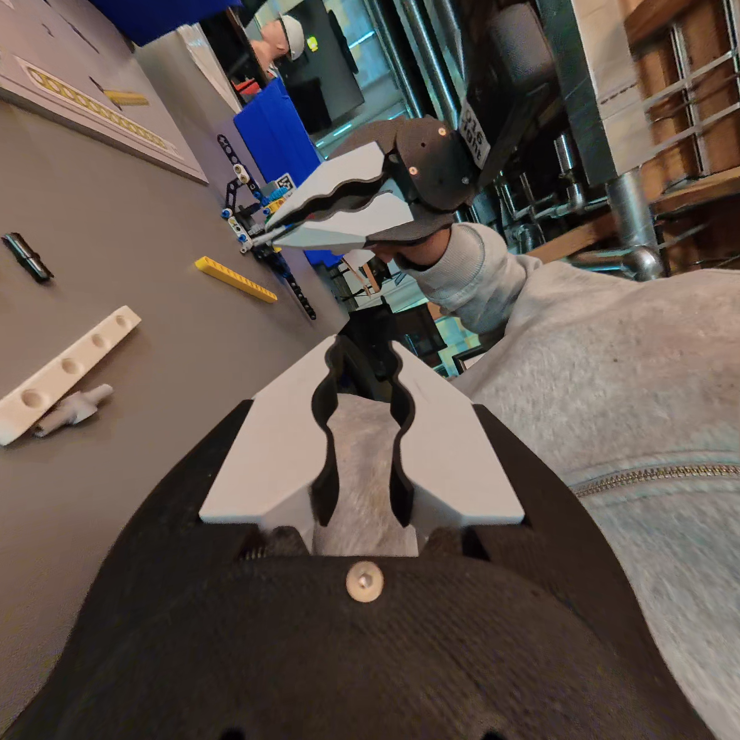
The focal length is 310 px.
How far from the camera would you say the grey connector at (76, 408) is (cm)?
9.6
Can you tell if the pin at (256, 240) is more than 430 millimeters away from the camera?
No
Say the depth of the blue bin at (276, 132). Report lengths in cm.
52.5
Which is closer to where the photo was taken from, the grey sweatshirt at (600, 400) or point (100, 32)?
grey sweatshirt at (600, 400)
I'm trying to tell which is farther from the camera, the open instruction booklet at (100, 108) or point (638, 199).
point (638, 199)
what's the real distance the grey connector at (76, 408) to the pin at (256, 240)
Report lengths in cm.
15.7
